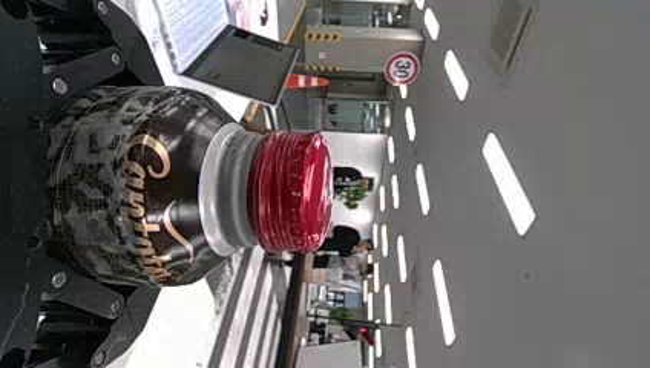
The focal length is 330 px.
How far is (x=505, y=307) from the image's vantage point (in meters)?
3.218

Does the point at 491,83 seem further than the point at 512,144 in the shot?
Yes

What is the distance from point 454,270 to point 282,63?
4514 millimetres

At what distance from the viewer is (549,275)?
2.565 m

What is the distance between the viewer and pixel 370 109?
12501 mm

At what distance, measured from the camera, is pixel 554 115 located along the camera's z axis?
8.604 feet

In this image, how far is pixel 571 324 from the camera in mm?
2298

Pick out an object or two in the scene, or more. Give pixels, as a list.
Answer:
- upright red-capped bottle (164, 184)

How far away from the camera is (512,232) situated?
316.2 cm

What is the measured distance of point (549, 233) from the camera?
8.493 ft

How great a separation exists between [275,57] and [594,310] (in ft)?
8.153

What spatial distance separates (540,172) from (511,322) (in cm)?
143.3

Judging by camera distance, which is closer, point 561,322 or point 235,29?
point 235,29

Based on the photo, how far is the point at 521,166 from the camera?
3.055 m

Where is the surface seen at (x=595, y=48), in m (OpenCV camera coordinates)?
(1.824, -0.910, 2.219)

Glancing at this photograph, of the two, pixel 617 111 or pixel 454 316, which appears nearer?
pixel 617 111

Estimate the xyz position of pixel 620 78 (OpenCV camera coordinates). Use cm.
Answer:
(179.6, -63.4, 200.4)

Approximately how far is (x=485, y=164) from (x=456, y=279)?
1.696 metres
